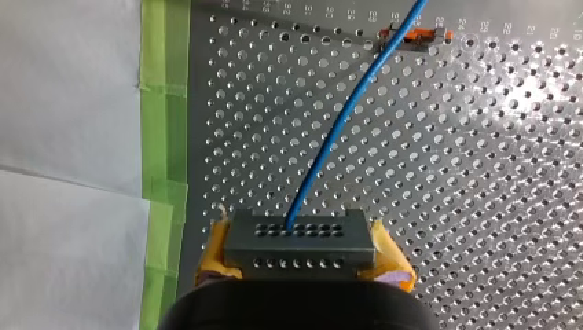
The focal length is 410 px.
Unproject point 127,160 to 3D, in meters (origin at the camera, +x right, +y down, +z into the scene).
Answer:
(-0.180, -0.018, 0.451)

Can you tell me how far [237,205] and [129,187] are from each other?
12.2 cm

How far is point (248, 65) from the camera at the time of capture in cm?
40.9

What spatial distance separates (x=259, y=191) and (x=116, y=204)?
166 millimetres

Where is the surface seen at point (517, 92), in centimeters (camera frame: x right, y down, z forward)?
(20.8, -7.8, 38.5)

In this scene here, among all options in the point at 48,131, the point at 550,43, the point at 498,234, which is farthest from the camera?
the point at 48,131

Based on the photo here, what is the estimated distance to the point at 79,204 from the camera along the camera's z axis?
1.556 feet

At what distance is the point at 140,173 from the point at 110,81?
101 mm

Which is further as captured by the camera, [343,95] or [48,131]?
[48,131]

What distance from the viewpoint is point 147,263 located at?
0.481 meters

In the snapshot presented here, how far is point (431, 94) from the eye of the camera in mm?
394

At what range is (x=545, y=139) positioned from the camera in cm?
39.2

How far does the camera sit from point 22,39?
43.6cm

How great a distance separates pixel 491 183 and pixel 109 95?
0.400m

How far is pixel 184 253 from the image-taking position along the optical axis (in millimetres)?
471

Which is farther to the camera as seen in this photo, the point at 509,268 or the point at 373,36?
the point at 509,268

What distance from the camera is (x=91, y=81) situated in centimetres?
43.6

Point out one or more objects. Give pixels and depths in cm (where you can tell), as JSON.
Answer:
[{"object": "blue cable", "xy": [336, 138]}, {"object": "dark connector", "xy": [300, 237]}, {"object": "perforated table", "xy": [481, 171], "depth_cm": 40.7}, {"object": "orange-tipped clip", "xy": [421, 33]}]
